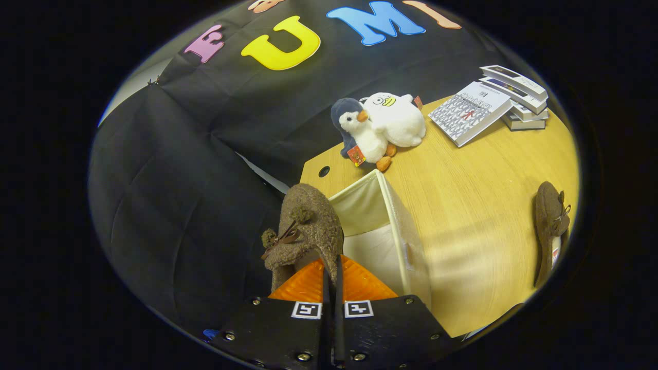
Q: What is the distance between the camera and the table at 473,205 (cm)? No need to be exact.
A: 25
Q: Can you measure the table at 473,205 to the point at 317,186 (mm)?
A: 520
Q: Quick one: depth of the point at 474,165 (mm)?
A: 280
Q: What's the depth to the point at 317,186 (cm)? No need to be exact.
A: 64
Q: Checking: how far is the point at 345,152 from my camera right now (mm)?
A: 427
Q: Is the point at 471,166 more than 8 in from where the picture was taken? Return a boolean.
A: True
